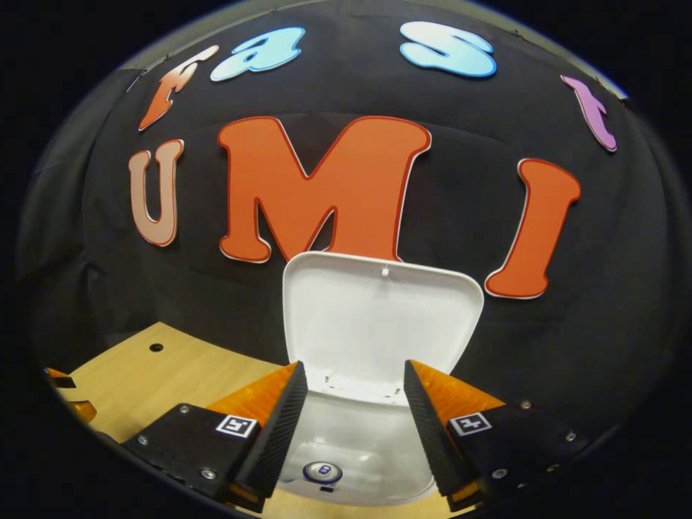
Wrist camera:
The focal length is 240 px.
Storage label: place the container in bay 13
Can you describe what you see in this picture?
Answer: My two gripper fingers are in front of an open white container on a light wooden surface, with large colourful letters on a black backdrop behind it.
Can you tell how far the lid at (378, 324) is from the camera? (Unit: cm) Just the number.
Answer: 20.9
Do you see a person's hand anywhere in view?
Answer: No, there is no person's hand in view.
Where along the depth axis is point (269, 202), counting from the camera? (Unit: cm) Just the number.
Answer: 35.6
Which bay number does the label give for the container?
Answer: Bay 13
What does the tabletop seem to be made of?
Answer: It seems to be made of light-coloured wood.
